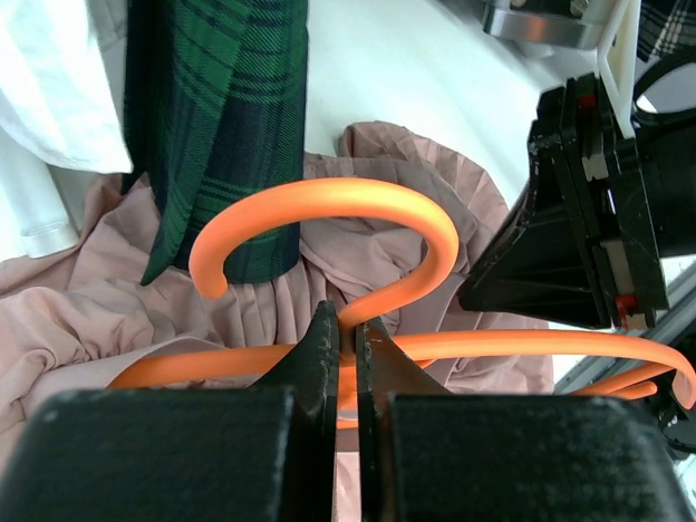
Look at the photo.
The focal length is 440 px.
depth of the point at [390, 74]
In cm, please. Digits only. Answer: 44.4
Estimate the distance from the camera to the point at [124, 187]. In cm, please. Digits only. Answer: 28.2
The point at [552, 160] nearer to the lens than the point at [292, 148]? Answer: yes
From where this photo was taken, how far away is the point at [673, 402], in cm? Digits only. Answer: 36.5
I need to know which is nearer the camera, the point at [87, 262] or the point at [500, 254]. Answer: point at [500, 254]
